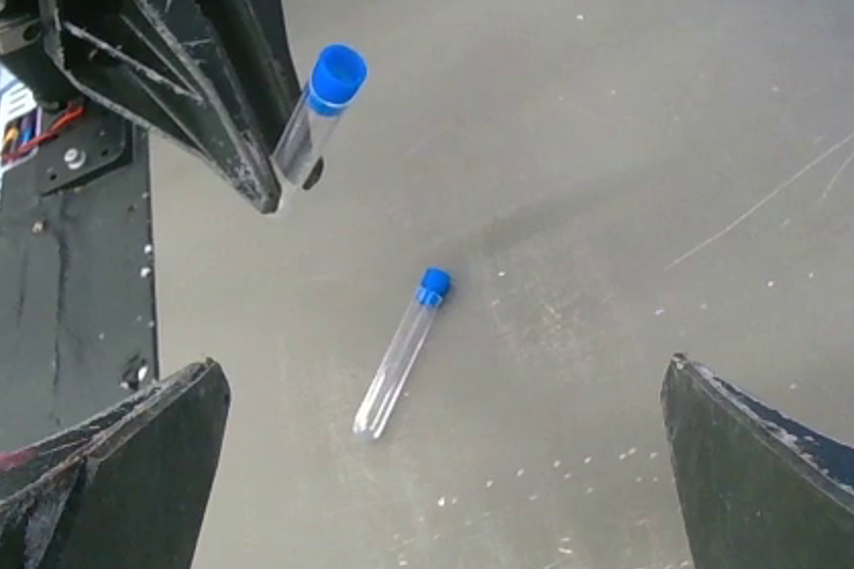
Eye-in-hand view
(1) Which of the blue cap at (x=339, y=72) or the blue-capped tube at (x=408, y=341) is nearest the gripper's fingertips?
1: the blue-capped tube
2: the blue cap
Solution: 2
